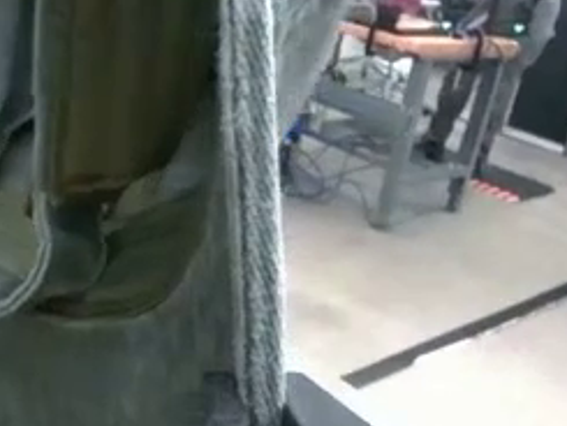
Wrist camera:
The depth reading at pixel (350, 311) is 278 centimetres.
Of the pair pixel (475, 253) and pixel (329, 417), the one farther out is pixel (475, 253).
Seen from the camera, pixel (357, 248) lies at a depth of 334 centimetres.
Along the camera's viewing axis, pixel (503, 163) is 497 centimetres out.
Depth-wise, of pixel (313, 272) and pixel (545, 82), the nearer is pixel (313, 272).
